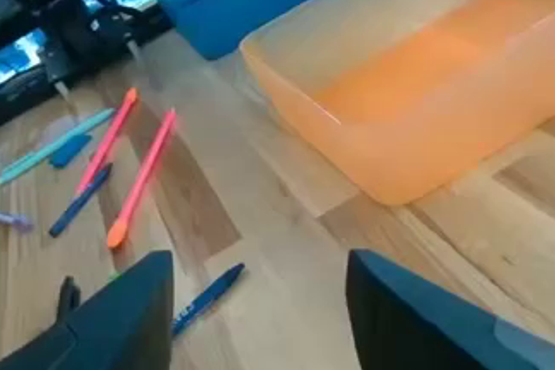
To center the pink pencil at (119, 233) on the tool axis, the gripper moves 0.082 meters left and 0.127 meters down.
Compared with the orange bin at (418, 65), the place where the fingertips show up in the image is lower.
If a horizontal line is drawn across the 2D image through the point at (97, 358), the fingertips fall above it.
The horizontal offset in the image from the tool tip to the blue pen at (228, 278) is 0.003 meters left.
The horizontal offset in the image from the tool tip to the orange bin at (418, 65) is 0.144 meters right.
